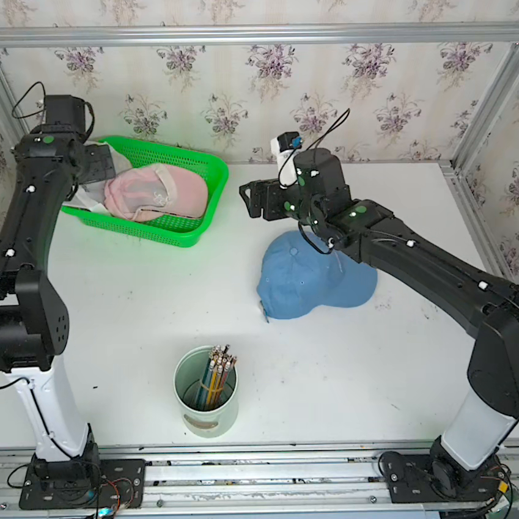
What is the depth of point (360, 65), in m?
1.063
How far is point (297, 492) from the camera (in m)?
0.737
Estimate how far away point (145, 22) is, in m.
0.976
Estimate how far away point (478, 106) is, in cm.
113.8
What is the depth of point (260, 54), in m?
1.037
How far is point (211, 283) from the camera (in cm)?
99.5
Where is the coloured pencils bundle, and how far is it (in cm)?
(222, 360), 69.9 cm
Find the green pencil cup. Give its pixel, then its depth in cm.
(218, 422), 78.7 cm
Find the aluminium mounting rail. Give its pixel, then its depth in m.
(257, 480), 0.758 m
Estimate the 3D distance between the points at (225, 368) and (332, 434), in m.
0.262
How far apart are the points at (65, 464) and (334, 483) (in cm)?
44.1
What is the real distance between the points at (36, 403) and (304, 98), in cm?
87.9
